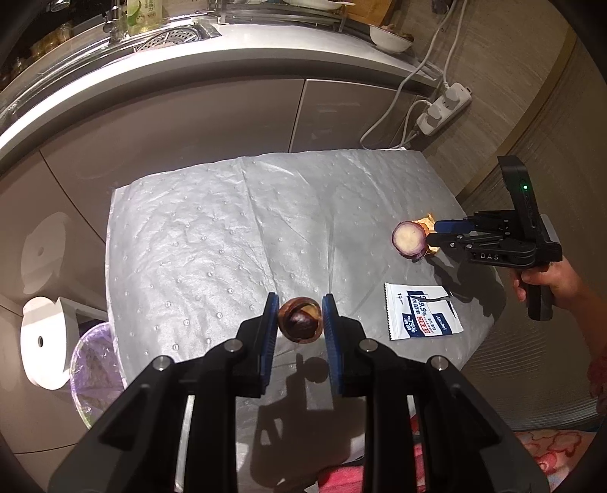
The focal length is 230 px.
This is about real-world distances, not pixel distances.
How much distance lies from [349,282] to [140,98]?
0.366m

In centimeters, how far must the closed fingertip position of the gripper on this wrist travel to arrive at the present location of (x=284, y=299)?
10.4

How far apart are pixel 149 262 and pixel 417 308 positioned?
1.047 feet

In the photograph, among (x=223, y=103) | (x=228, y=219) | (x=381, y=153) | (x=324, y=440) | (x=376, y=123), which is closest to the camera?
(x=324, y=440)

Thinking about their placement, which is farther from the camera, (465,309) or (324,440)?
(465,309)

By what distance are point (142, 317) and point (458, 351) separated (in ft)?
1.250

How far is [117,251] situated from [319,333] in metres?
0.257

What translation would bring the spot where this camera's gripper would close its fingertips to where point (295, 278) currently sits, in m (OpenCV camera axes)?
(-0.004, -0.002, 0.115)

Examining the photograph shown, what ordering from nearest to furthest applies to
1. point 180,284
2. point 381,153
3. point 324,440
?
1. point 324,440
2. point 180,284
3. point 381,153

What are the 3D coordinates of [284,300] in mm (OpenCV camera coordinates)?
(-15, 54, 232)

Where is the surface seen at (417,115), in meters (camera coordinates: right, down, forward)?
(0.291, -0.326, 0.458)

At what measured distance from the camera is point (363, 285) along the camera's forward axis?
0.839ft

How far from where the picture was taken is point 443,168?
479 millimetres

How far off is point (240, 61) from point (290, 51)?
7.3cm

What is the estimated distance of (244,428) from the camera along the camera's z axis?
163mm

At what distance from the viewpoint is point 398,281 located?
26.8 cm

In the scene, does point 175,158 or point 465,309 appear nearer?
point 465,309

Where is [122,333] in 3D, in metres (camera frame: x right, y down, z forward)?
(-0.190, 0.093, 0.184)

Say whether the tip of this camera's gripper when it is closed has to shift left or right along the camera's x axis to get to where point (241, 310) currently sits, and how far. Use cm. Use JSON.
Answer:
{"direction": "left", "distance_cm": 5.6}

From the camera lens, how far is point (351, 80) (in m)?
0.338

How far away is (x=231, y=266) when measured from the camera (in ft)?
0.784

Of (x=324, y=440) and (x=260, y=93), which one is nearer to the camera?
(x=324, y=440)

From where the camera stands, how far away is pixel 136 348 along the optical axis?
179mm

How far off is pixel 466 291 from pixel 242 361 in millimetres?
347

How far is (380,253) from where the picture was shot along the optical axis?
28.3 cm

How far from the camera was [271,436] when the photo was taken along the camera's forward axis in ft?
0.535

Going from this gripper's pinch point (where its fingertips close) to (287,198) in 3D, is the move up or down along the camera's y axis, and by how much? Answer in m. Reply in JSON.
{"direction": "up", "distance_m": 0.097}
